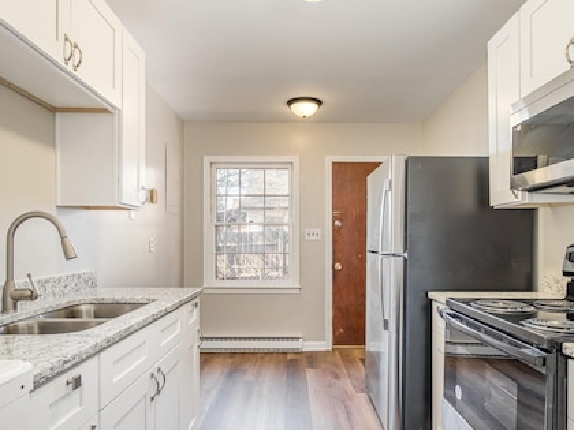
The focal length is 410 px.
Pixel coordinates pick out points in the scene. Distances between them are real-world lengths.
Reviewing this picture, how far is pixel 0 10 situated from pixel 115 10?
51.0 inches

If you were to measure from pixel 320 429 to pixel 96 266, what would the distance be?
1.71 meters

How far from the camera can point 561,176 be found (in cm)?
146

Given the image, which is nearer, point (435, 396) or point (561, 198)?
point (561, 198)

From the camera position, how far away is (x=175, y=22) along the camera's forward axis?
97.1 inches

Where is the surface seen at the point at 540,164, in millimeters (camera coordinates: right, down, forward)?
(1014, -199, 1601)

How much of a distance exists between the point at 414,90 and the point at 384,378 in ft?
7.77

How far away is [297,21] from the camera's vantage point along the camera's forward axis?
7.91 feet

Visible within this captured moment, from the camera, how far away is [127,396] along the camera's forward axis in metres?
1.34

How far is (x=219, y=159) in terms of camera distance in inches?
176

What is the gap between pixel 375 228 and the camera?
2800 mm

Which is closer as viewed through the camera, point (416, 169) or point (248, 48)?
point (416, 169)

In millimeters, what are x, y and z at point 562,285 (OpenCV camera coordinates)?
(1428, 370, 2031)

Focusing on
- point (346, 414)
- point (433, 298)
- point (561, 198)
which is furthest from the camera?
point (346, 414)

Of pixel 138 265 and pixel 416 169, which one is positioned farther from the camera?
pixel 138 265

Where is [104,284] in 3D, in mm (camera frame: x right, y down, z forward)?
(-1142, 443, 2567)

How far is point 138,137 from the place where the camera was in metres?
2.33

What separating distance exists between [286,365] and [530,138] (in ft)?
9.69

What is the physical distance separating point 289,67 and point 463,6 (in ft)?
4.07

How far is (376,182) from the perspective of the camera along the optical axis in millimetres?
2758

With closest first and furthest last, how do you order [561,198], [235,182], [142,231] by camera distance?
[561,198], [142,231], [235,182]

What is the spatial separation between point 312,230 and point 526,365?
3.26m

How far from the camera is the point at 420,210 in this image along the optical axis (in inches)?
90.4
